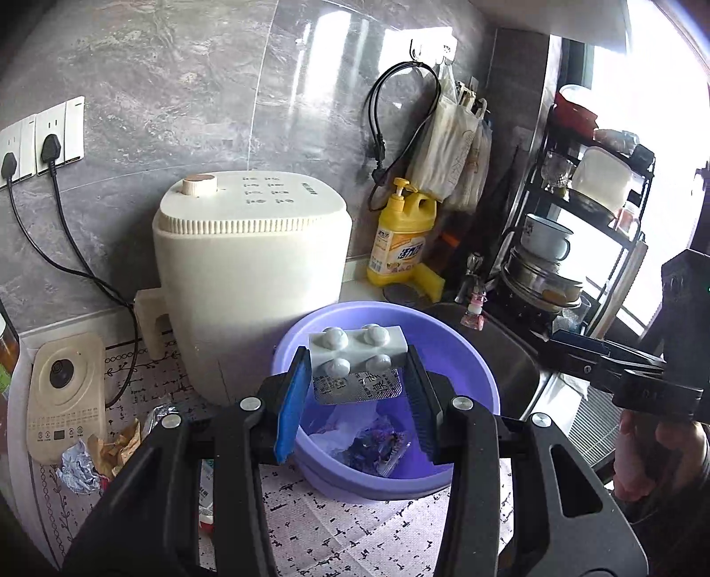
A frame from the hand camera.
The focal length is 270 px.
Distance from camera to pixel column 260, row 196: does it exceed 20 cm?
Yes
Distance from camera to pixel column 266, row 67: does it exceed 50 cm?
No
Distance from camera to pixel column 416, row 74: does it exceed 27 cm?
Yes
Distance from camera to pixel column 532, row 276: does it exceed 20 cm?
Yes
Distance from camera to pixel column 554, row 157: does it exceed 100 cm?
No
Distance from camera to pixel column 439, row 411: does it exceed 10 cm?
No
